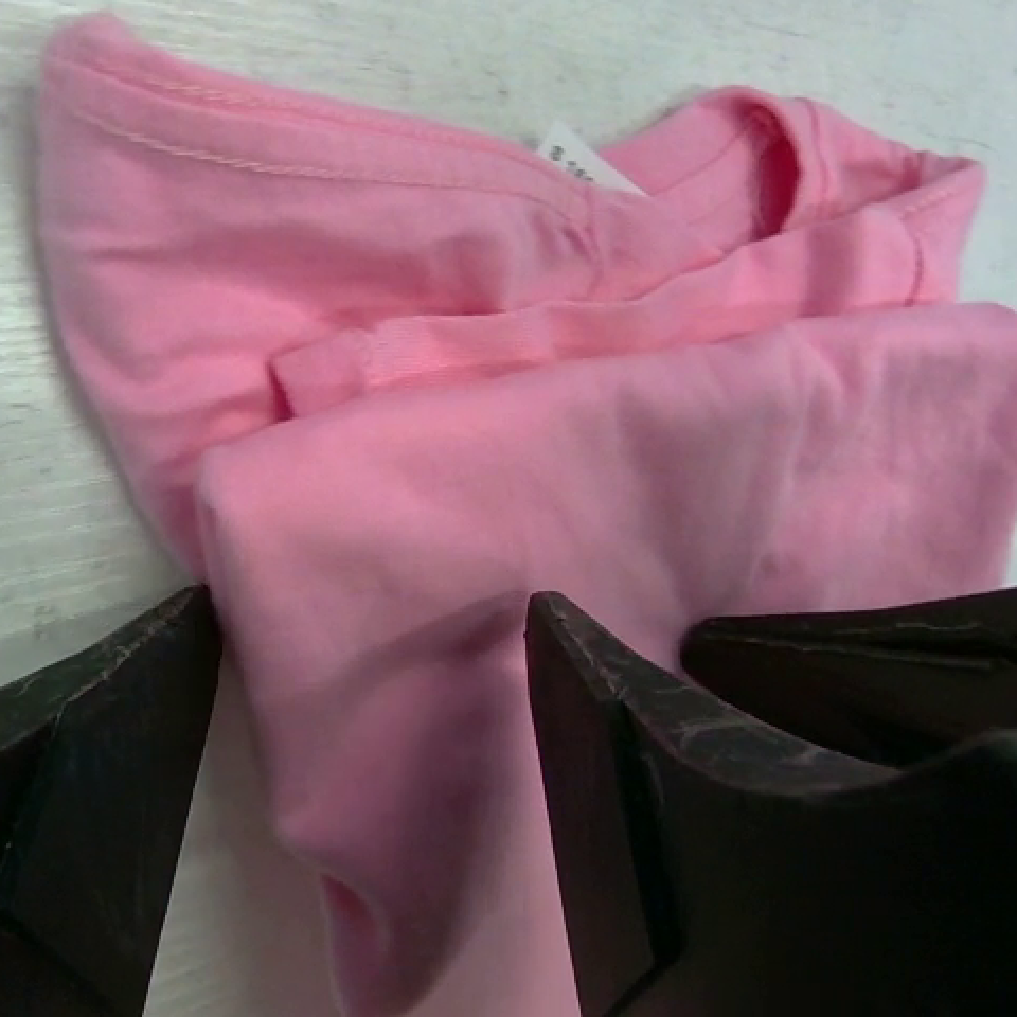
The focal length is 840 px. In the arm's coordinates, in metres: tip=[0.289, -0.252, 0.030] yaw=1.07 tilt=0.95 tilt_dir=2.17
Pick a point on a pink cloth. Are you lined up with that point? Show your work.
Pink cloth: at (490, 337)
Where the gripper would land if lowered straight down: (367, 609)
Error right in the picture ≈ 0.026 m
Error up in the picture ≈ 0.050 m
Picture right, in the arm's axes = (cos(yaw), sin(yaw)) = (cos(1.07), sin(1.07)) = (0.480, 0.877)
Picture up, in the arm's axes = (-sin(yaw), cos(yaw)) = (-0.877, 0.480)
Move = error right × picture right + error up × picture up = 0.026 × (0.480, 0.877) + 0.050 × (-0.877, 0.480) = (-0.031, 0.047) m
New position = tip + move = (0.289, -0.252) + (-0.031, 0.047) = (0.258, -0.205) m
Distance to move = √((-0.031)² + 0.047²) = 0.056 m
Lined up (within 0.02 m)? 0.056 ≥ 0.02, so no
